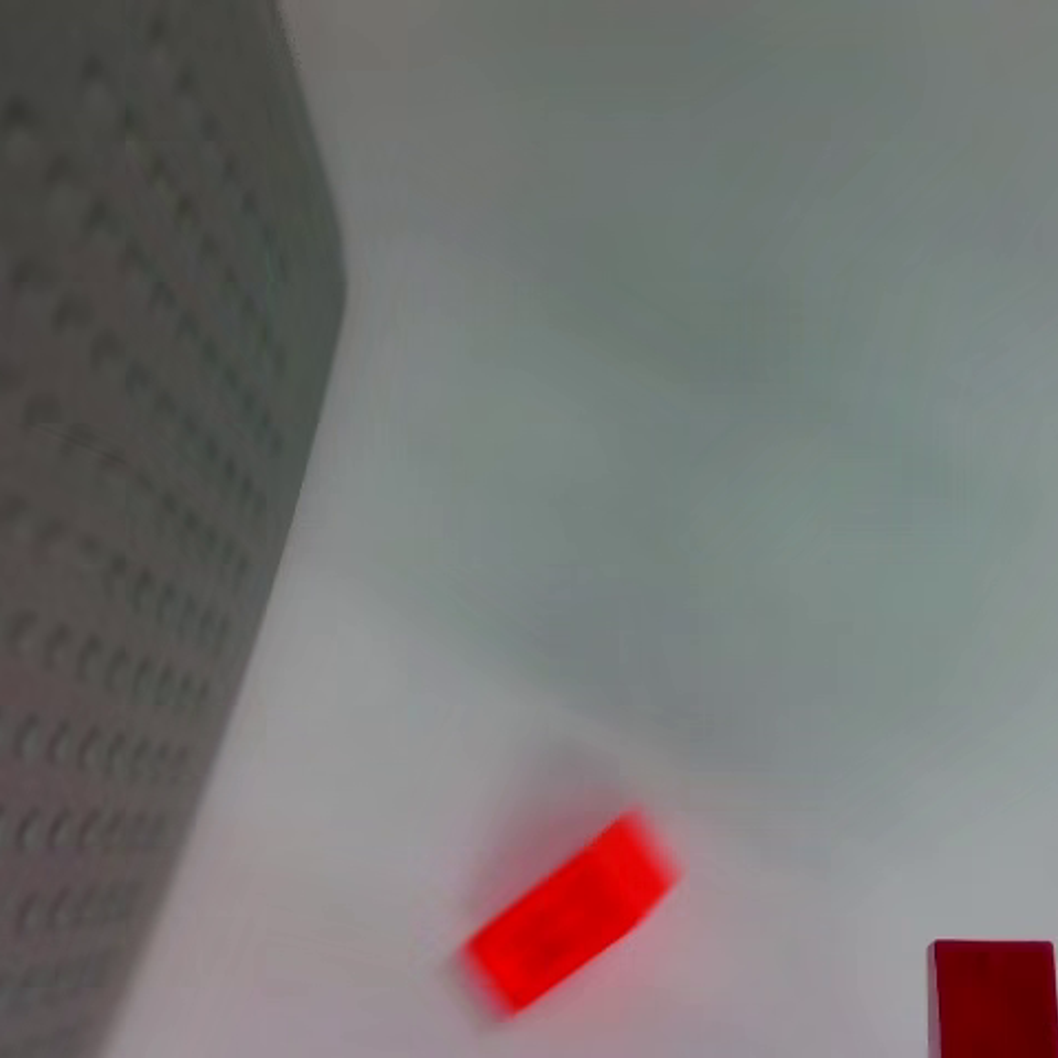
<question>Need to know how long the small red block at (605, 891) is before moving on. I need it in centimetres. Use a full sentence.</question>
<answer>Lengthwise, the small red block at (605, 891) comes in at around 3.8 cm.</answer>
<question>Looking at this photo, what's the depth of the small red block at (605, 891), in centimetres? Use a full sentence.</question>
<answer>The picture puts the small red block at (605, 891) at a depth of 23.7 cm.</answer>
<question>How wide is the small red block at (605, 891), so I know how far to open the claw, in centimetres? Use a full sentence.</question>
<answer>Measured across, the small red block at (605, 891) comes to 1.5 cm.</answer>
